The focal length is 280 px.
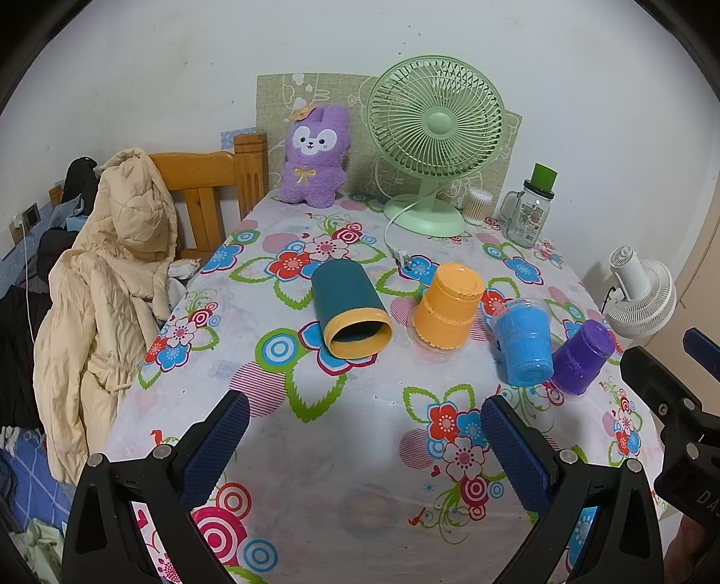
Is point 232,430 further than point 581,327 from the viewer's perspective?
No

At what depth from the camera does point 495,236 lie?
0.551 metres

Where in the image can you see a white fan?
(641, 296)

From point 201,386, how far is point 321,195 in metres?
0.424

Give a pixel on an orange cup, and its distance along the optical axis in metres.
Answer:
(448,308), 0.259 metres

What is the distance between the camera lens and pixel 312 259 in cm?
40.4

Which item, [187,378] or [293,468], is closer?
[293,468]

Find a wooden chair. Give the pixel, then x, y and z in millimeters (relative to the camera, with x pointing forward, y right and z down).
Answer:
[211,192], at (591, -368, -253)

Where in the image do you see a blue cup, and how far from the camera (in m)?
[525, 346], 0.246 m

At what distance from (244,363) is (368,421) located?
0.135 meters

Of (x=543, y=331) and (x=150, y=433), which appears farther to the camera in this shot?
(x=543, y=331)

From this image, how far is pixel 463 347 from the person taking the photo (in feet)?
0.986

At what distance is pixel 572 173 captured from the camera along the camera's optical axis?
0.529 m

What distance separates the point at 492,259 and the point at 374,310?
0.322m

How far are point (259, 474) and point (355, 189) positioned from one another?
1.971 feet

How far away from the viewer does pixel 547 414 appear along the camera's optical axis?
233 mm

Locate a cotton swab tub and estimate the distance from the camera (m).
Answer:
[476,206], 0.555 m

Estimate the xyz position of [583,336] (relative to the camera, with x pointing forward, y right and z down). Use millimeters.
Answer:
(228, 243, 43)

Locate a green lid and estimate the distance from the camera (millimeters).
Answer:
(544, 177), 441 millimeters

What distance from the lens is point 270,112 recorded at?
508 millimetres

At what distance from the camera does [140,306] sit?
39.3 cm

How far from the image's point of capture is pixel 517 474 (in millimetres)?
65

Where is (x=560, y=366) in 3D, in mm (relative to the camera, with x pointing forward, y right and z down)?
(255, 234, 82)
